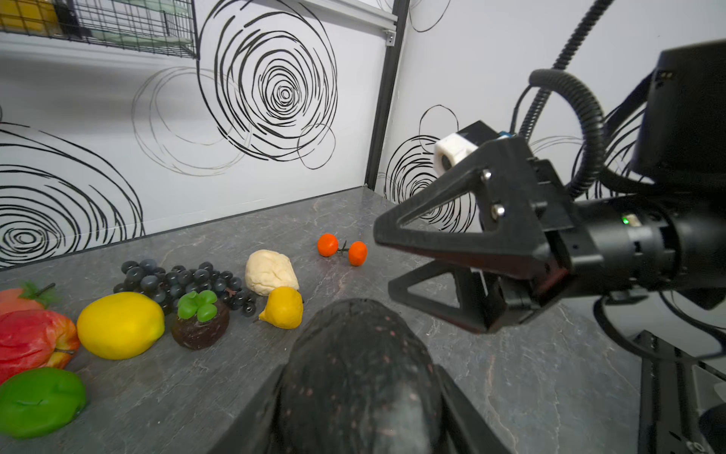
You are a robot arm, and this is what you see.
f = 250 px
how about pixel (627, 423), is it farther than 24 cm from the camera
yes

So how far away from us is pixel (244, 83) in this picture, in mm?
about 523 mm

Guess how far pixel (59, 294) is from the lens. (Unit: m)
about 0.356 m

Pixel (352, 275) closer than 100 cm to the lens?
yes

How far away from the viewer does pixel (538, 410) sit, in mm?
about 326 mm

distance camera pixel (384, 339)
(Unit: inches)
about 3.0 in

